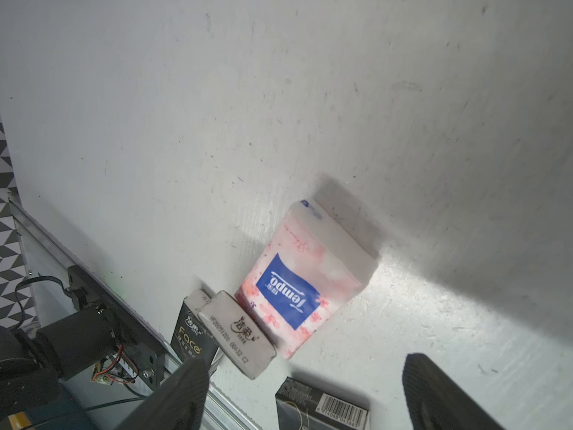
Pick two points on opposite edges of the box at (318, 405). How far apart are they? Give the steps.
Physical size ~ 5.1 cm
Edges: (276, 405), (355, 405)
Size in pixels = 355 - 276 = 79 px
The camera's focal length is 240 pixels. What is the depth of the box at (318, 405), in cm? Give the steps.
Depth = focal length * physical size / size in pixels = 240 * 5.1 / 79 = 15.5 cm
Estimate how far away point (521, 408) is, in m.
0.108
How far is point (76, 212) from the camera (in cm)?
29.1
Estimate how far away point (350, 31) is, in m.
0.105
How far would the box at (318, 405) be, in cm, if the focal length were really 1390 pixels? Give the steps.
Depth = focal length * physical size / size in pixels = 1390 * 5.1 / 79 = 89.7 cm
